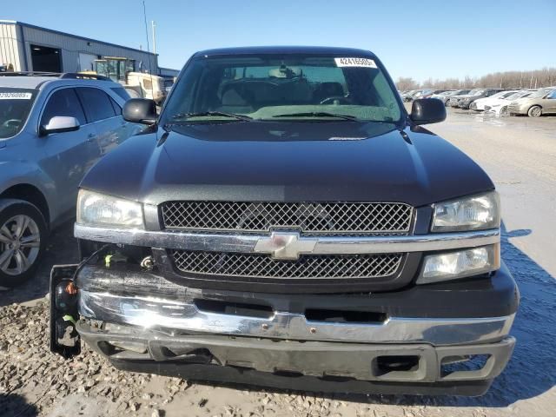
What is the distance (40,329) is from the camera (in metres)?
3.29

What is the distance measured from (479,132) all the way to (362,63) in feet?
49.9

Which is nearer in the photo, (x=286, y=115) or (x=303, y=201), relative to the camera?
(x=303, y=201)

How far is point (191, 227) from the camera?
2105 mm

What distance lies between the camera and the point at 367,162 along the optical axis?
7.48ft

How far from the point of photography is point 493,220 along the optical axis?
84.9 inches

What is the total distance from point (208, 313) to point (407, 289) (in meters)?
0.89

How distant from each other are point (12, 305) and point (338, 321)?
288 centimetres

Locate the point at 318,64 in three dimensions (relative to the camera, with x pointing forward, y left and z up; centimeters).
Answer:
(375, -33, 116)

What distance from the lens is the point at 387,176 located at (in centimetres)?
216

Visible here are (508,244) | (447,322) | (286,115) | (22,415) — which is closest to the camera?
(447,322)

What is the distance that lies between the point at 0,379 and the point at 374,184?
8.01 feet

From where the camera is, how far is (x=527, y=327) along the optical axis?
11.0 feet

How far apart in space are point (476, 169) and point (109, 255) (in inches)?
73.3

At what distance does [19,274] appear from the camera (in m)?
3.96

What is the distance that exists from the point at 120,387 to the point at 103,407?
0.18m

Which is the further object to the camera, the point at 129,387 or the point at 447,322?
the point at 129,387

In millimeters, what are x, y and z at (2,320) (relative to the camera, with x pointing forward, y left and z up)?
(3420, 2032, -822)

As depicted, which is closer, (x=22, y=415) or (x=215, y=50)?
(x=22, y=415)

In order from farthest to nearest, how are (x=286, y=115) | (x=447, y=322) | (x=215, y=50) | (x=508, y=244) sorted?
(x=508, y=244), (x=215, y=50), (x=286, y=115), (x=447, y=322)

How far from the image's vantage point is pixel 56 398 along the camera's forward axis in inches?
101

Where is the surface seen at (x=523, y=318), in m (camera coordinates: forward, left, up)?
(3.48, -1.84, -0.82)

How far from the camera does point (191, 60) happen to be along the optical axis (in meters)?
3.86
